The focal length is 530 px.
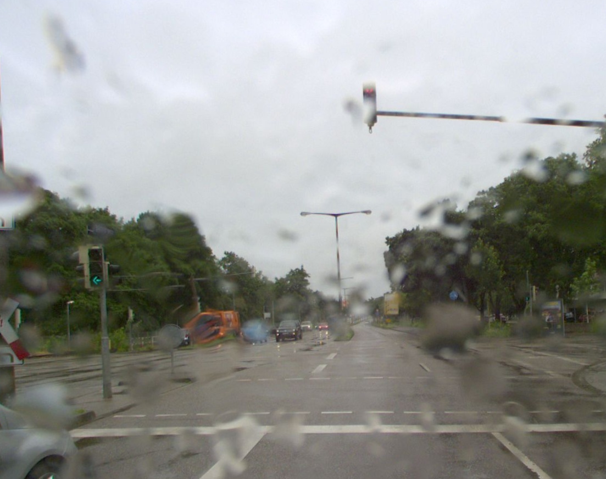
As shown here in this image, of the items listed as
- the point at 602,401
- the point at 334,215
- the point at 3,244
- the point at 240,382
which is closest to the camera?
the point at 602,401

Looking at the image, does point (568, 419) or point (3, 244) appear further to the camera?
point (3, 244)

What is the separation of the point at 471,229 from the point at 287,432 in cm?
4055

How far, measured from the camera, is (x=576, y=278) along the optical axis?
38958 mm

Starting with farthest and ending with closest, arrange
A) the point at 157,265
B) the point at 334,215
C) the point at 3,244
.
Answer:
the point at 157,265 > the point at 3,244 > the point at 334,215

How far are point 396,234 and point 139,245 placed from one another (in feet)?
116

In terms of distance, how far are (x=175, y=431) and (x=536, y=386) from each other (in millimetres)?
7995

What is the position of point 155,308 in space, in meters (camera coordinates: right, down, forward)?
(-20.11, 9.67, 76.55)

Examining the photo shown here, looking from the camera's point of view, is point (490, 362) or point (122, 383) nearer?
point (122, 383)

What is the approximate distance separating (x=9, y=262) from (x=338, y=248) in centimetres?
3613

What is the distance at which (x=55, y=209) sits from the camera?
9.58 meters

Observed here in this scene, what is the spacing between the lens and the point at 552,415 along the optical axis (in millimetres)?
7843

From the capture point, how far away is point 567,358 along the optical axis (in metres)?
17.0

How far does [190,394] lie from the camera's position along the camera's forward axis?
11495 millimetres

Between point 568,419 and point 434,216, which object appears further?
point 434,216

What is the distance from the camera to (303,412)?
337 inches

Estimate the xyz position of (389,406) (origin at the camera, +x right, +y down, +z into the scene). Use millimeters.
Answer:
(1557, 2925, 9126)

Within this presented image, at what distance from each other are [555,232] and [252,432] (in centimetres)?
4097

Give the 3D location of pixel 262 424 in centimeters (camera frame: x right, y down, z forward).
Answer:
(-59, 271, 776)

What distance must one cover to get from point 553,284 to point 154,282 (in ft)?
181

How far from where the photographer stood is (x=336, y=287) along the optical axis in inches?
1643

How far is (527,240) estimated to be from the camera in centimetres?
4196

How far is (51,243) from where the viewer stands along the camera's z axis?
9484mm
